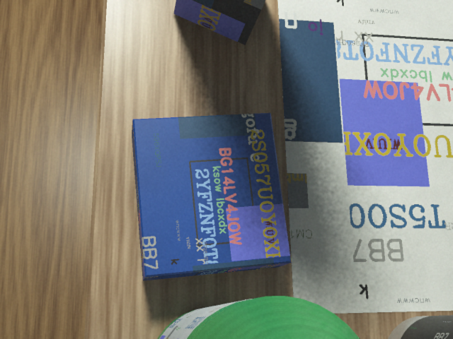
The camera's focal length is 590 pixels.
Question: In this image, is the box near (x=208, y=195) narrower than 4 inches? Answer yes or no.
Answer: yes

